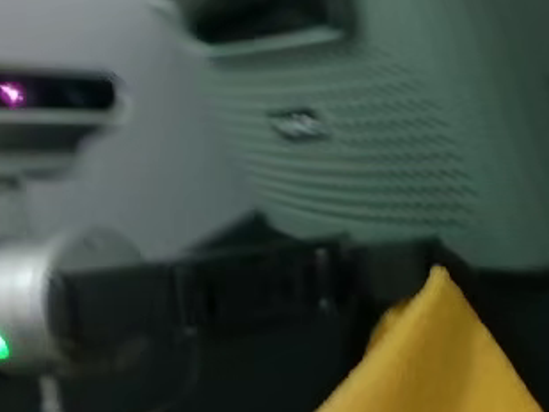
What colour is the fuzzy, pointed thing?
It is yellow.
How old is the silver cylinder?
Can't tell from the photo.
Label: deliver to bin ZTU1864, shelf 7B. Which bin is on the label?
The label says bin ZTU1864.
Range to the spot at pixel 215,242? Reply in plain English.
Roughly 32.5 inches from the viewpoint.
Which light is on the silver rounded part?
The green light is on the silver rounded part.
The spot at 510,114 nearer to the lens than the spot at pixel 162,277? True or false?
False.
